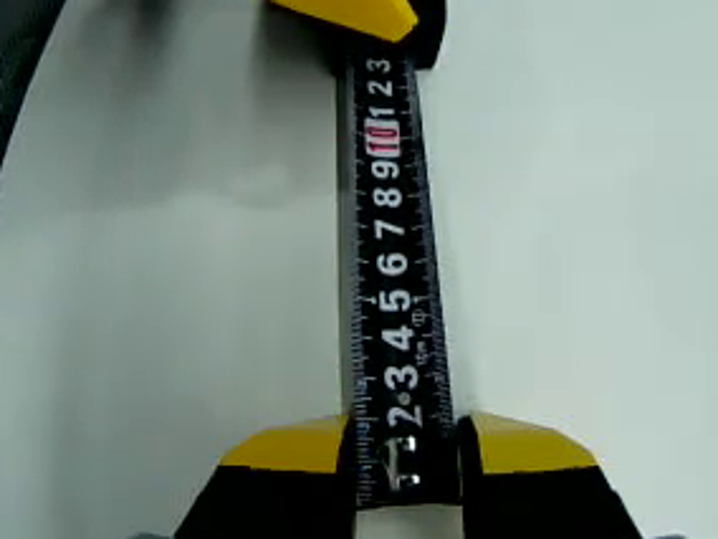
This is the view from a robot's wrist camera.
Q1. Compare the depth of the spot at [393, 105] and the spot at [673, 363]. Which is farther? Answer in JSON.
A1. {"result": "spot at [393, 105]"}

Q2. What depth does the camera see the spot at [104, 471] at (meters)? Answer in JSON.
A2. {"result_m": 0.138}

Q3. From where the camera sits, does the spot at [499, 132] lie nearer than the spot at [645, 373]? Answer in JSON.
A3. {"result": false}

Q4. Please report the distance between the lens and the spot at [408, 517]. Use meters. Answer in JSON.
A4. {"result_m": 0.126}

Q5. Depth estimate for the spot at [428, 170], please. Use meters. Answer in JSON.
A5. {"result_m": 0.160}

